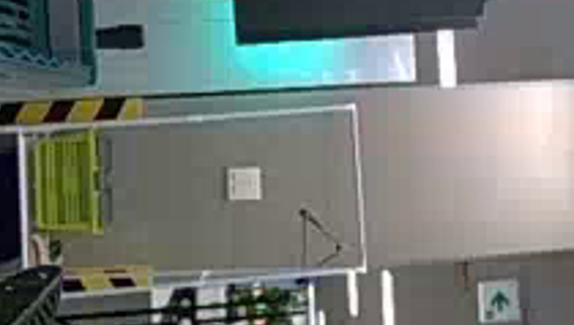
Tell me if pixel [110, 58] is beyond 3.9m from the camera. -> no
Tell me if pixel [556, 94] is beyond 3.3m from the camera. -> no
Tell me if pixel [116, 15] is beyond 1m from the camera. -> yes
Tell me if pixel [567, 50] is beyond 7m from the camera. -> no
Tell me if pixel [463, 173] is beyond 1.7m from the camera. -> yes
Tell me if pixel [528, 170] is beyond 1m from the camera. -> yes
